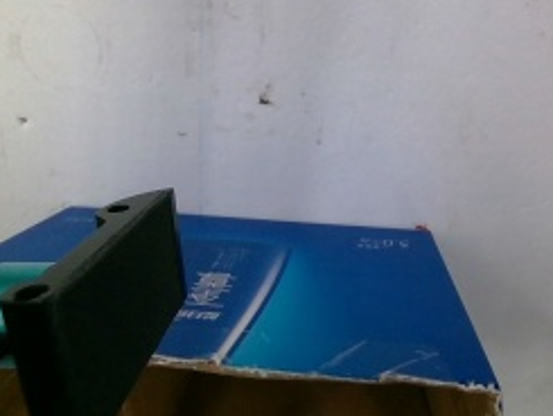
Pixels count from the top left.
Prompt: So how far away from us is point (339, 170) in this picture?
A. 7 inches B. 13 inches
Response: B

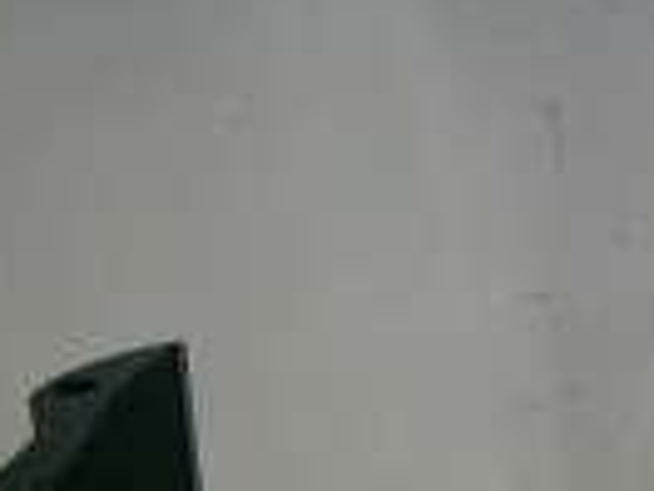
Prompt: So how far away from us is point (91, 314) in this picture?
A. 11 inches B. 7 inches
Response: A

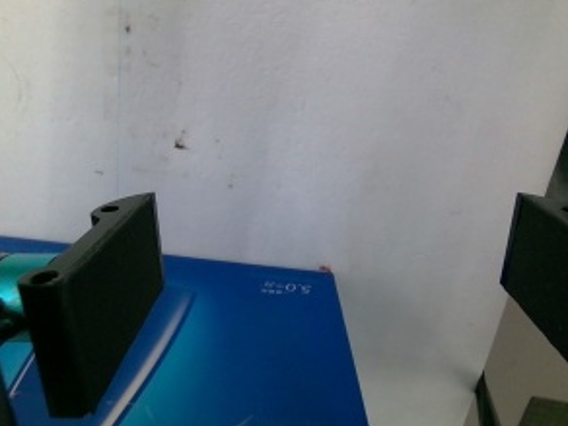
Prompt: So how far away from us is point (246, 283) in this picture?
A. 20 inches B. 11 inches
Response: B

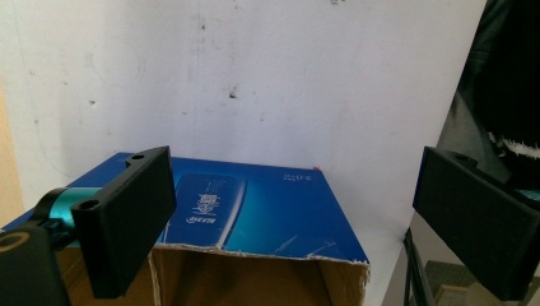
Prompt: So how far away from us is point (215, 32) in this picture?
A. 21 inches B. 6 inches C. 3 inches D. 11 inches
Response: D

